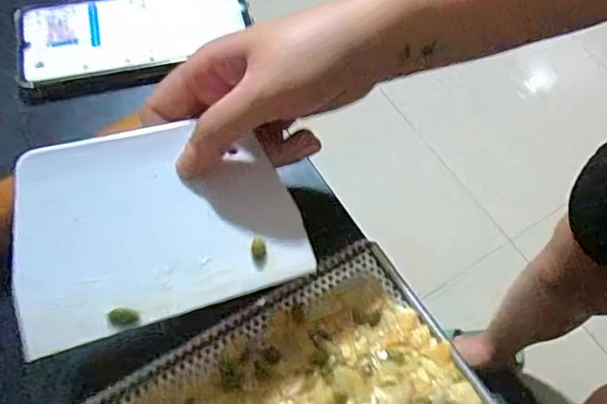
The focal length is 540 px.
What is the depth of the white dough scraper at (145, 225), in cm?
26.0
